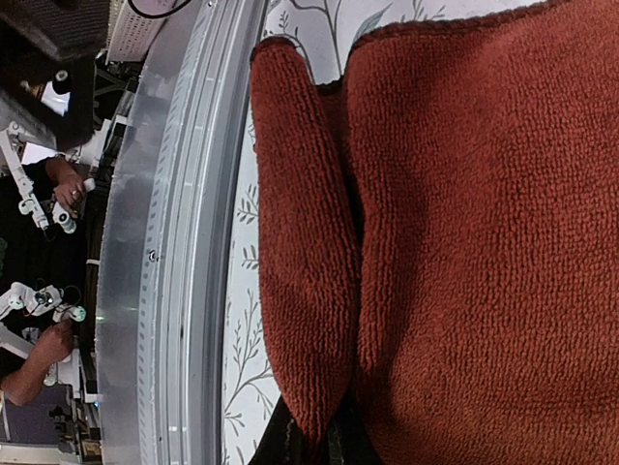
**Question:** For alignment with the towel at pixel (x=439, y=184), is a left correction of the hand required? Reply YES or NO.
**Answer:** NO.

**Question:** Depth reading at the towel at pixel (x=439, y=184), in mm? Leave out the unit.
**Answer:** 80

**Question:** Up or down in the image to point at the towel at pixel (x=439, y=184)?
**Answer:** up

